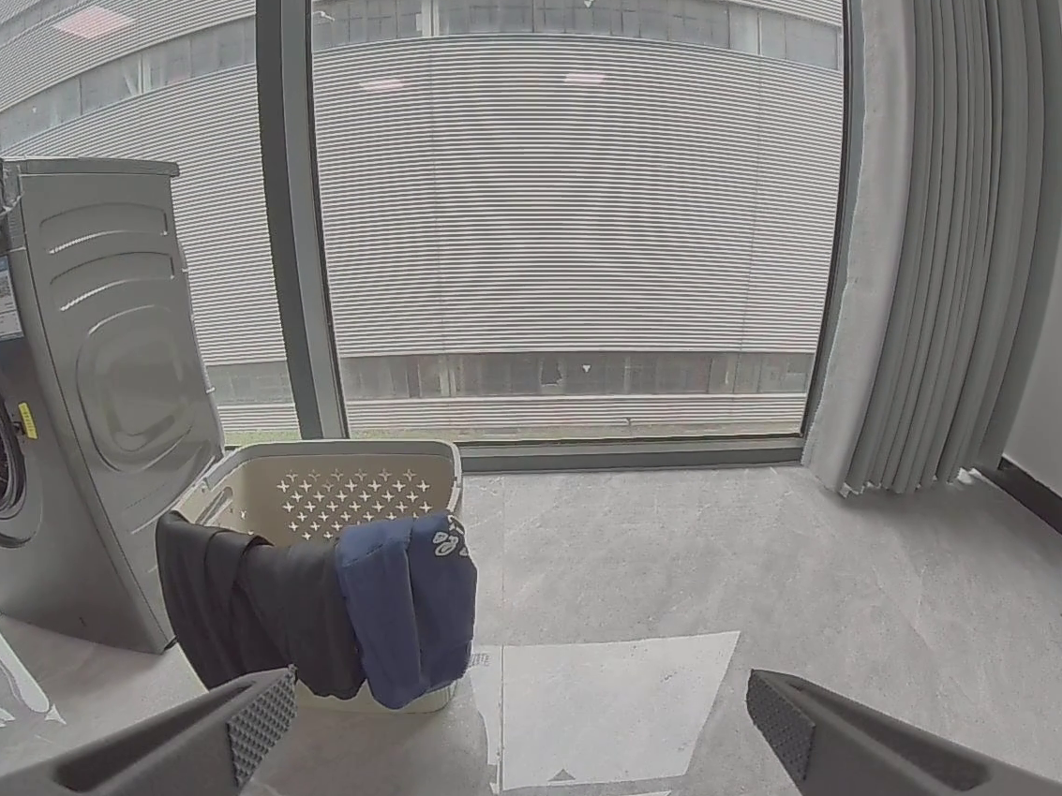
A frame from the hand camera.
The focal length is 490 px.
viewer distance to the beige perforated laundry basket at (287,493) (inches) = 30.6
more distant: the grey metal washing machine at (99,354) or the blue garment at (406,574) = grey metal washing machine
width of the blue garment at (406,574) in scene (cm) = 14.2
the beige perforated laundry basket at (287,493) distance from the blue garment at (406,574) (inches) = 15.2
